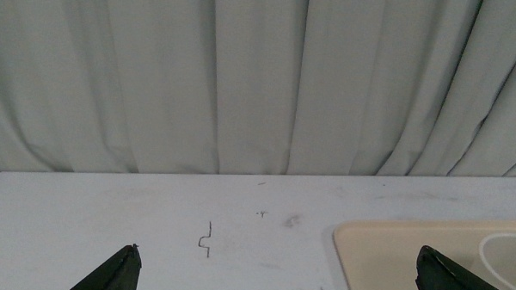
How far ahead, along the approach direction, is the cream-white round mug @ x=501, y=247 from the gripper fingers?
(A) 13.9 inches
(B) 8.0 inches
B
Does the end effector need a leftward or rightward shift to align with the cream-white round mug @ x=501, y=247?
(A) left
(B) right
B
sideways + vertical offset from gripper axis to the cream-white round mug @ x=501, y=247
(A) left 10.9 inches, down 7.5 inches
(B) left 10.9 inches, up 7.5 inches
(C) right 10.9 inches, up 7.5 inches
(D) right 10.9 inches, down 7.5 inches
D
